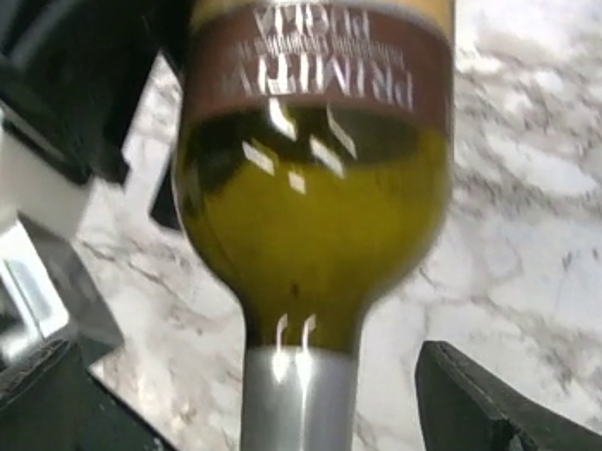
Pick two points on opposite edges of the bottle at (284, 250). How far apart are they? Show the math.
Physical size ≈ 5.7 cm
Opposite edges: (194, 249), (425, 254)
Size in pixels = √((425 - 194)² + (254 - 249)²) = 231 px
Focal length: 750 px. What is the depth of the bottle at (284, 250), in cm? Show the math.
Distance = focal length · physical size / size in pixels = 750 · 5.7 / 231 = 18.5 cm
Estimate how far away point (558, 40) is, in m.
0.498
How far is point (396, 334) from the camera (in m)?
0.480
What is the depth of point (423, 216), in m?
0.179
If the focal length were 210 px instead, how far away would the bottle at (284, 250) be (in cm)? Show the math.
Distance = focal length · physical size / size in pixels = 210 · 5.7 / 231 = 5.2 cm
